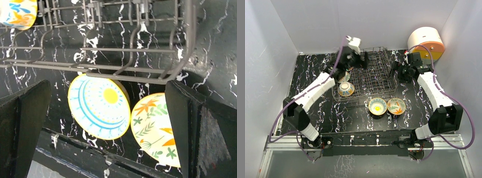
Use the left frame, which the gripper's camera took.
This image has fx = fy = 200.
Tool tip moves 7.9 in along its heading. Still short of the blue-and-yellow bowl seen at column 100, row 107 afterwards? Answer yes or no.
no
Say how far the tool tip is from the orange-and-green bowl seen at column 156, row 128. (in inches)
around 8.7 in
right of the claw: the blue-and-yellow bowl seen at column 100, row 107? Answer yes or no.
no
